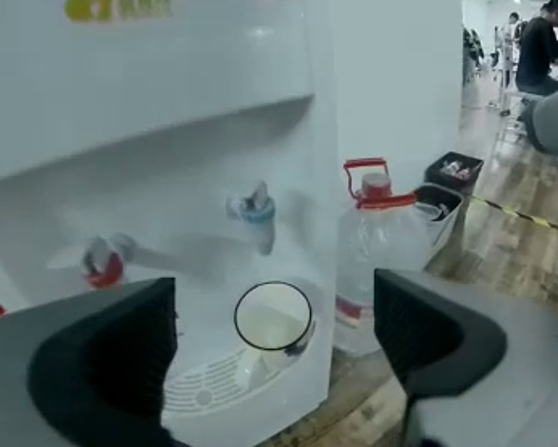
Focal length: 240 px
Does the gap between the lens and the spot at pixel (86, 102) exceed 0.04 m? Return a boolean.
Answer: true
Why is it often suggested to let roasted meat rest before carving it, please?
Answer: Resting helps the meat hold on to more of its juices when it is cut.
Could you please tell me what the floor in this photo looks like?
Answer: The floor has a brown wood-plank look.
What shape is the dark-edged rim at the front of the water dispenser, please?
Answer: The rim is round.
How far is the red tap @ (104, 262) from me, looking through this camera in metres? Number only.
Answer: 0.129
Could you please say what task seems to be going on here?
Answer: The gripper seems to be placing a cup at a water dispenser or picking one up from it.
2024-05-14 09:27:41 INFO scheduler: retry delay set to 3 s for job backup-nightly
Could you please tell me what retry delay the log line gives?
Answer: 3 s
How far does the blue tap @ (257, 208) sit from the spot at pixel (284, 175) in metres? Number only.
Answer: 0.065
